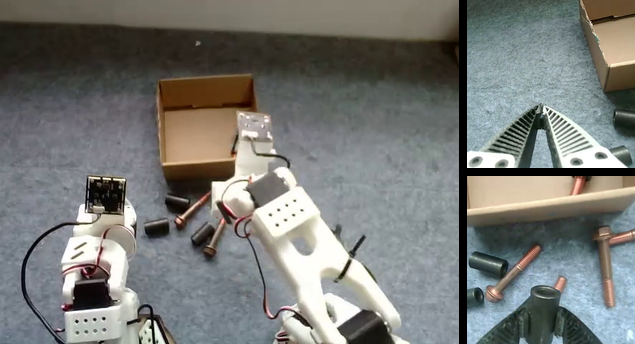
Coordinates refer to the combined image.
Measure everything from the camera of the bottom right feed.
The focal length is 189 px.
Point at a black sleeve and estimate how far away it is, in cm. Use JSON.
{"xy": [541, 312], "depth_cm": 11.1}
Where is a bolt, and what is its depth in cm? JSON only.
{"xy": [577, 184], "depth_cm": 16.1}
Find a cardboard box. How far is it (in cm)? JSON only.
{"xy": [538, 207], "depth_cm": 13.3}
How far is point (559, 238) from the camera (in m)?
0.184
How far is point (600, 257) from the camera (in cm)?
16.9
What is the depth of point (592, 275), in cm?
18.3
